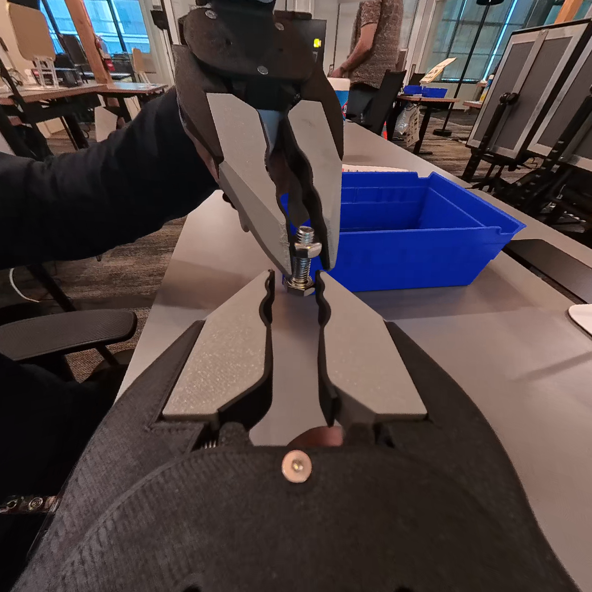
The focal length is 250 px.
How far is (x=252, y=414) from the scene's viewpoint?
0.235 feet

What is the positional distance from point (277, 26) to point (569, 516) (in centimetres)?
38.7

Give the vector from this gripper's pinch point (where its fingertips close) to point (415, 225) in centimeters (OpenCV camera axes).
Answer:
(24.0, -12.7, 34.7)

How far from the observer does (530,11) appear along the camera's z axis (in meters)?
4.991

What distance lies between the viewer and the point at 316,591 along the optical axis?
3.6 cm

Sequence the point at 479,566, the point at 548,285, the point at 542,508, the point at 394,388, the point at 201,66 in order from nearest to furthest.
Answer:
the point at 479,566 → the point at 394,388 → the point at 201,66 → the point at 542,508 → the point at 548,285

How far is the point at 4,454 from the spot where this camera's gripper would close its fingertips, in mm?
324

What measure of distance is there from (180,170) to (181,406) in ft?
0.811

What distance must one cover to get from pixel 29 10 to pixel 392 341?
2.633 m

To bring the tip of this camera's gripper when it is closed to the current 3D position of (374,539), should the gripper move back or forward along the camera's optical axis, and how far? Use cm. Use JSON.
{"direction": "back", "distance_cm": 11.2}

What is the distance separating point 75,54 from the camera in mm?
3551

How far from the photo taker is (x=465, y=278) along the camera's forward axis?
0.358 meters

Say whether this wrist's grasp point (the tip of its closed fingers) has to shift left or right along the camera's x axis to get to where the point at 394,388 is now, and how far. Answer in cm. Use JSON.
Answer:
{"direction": "right", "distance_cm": 2.8}

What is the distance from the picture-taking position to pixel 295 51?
149 mm

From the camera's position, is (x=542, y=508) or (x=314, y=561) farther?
(x=542, y=508)

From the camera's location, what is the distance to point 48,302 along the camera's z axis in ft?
4.501

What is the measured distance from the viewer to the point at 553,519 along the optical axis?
17.8cm

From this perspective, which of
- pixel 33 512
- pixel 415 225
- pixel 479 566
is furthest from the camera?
pixel 415 225

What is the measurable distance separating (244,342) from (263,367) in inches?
0.52

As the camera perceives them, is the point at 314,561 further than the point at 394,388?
No

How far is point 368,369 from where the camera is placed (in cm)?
7.5

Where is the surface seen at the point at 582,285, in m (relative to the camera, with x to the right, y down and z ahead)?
(0.443, -0.017, 0.383)

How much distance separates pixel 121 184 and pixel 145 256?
1.707 meters

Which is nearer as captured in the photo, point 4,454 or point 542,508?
point 542,508

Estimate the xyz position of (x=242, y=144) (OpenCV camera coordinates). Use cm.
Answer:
(-2.7, -7.7, 12.6)

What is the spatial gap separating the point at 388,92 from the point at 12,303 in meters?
2.815

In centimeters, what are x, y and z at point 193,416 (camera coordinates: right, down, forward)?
(-2.6, 3.0, 6.3)
